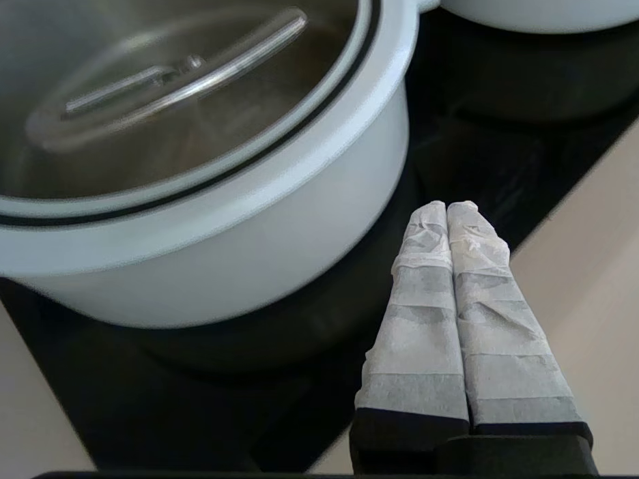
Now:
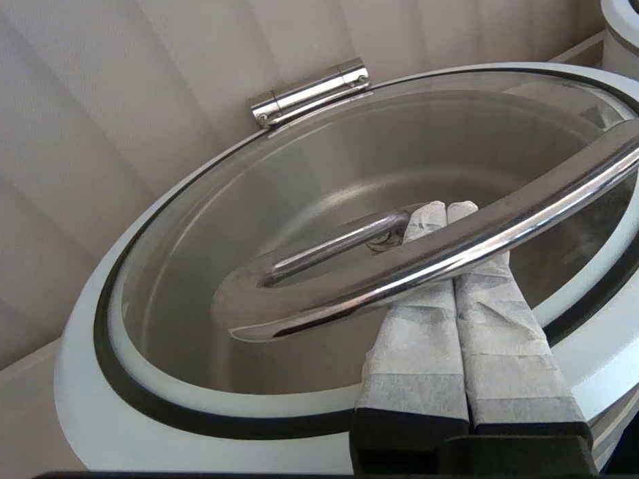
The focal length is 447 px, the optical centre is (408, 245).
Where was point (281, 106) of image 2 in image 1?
out of view
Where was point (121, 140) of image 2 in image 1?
out of view
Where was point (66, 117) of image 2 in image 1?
out of view
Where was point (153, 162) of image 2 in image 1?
out of view
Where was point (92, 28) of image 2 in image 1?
out of view
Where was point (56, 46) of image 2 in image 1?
out of view
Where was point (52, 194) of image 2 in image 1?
out of view
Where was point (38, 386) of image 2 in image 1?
out of view
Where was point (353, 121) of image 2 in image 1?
out of view
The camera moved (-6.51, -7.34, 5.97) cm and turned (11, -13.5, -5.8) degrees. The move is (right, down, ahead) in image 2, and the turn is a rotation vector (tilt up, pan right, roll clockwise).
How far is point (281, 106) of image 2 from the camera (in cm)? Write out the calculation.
In image 1: out of view, so can't triangulate
Depth ≈ 40.7 cm
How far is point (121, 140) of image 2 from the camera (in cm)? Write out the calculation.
In image 1: out of view, so can't triangulate
Depth ≈ 37.6 cm
